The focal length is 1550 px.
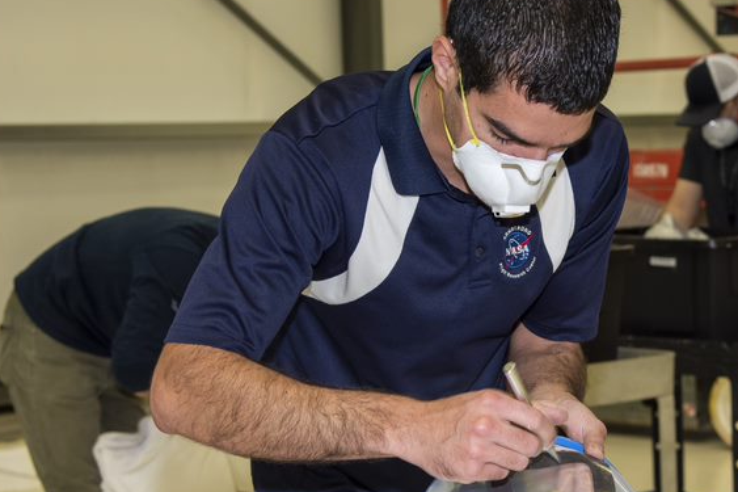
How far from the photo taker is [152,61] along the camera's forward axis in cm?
893

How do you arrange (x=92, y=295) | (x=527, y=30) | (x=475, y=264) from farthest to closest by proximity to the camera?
(x=92, y=295), (x=475, y=264), (x=527, y=30)

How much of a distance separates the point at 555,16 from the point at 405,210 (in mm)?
355

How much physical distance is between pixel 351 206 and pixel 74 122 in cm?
696

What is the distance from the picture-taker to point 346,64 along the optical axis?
9.68 meters

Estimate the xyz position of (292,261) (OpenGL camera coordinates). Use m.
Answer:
(-0.09, -0.02, -1.81)

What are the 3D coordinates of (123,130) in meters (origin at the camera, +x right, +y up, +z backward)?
(-1.34, 0.63, -8.65)

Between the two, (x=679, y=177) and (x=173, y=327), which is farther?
(x=679, y=177)

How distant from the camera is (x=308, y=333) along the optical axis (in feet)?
6.82

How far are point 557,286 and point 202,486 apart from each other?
6.10ft

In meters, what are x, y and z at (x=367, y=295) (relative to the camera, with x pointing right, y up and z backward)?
(0.00, -0.06, -1.96)

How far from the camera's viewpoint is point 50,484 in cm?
390

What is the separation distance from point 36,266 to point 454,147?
2.27m

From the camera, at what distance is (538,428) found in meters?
1.56

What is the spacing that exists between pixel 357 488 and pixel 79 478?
1.88 meters

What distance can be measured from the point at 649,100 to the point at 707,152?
19.5 ft

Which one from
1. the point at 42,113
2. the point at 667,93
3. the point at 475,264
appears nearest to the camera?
the point at 475,264

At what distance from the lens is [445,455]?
159 cm

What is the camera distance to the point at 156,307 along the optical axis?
336 cm

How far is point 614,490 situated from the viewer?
174 cm

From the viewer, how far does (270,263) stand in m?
1.79

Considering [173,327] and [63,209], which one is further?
[63,209]

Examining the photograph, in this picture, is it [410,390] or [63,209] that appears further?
[63,209]
